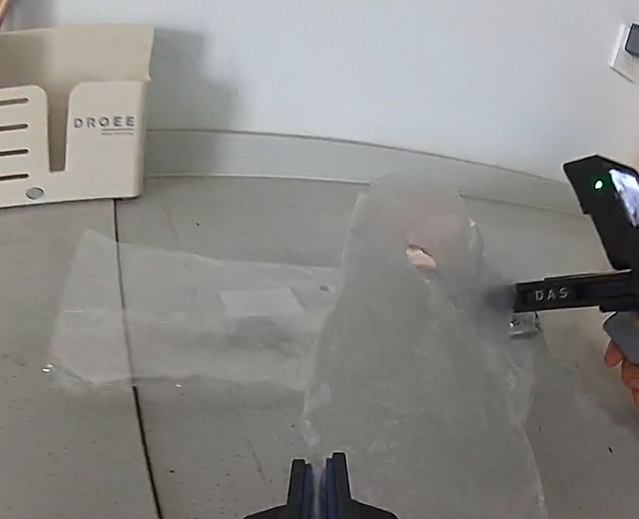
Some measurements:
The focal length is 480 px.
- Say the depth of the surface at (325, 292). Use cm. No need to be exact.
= 36
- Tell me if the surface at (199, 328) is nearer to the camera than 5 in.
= no
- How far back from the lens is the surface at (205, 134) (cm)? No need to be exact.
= 52
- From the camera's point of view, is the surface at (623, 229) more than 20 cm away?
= yes
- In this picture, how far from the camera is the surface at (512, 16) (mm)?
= 584
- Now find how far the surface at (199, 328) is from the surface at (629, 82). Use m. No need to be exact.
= 0.88
